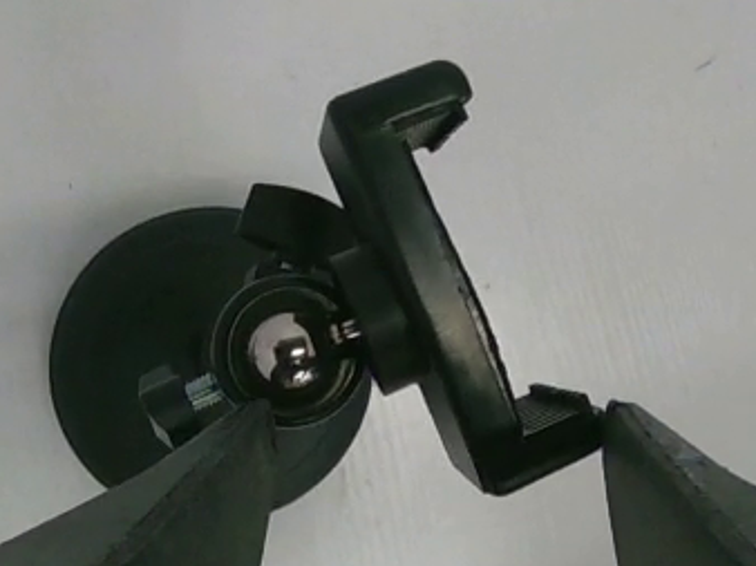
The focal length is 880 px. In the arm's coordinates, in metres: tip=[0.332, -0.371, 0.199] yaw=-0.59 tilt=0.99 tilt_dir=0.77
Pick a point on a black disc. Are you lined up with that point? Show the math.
Black disc: at (142, 307)
Going straight down, the gripper lands at: (437, 421)
Offset right in the image ≈ -0.054 m
Offset up in the image ≈ 0.032 m
Image right, in the arm's axes = (cos(yaw), sin(yaw)) = (cos(-0.59), sin(-0.59)) = (0.831, -0.556)
Image up, in the arm's axes = (-sin(yaw), cos(yaw)) = (0.556, 0.831)
Move = offset right × image right + offset up × image up = -0.054 × (0.831, -0.556) + 0.032 × (0.556, 0.831) = (-0.027, 0.057) m
Target = tip + move = (0.332, -0.371) + (-0.027, 0.057) = (0.305, -0.314) m
Distance to move = √((-0.027)² + 0.057²) = 0.063 m
Lined up (within 0.02 m)? 0.063 ≥ 0.02, so no
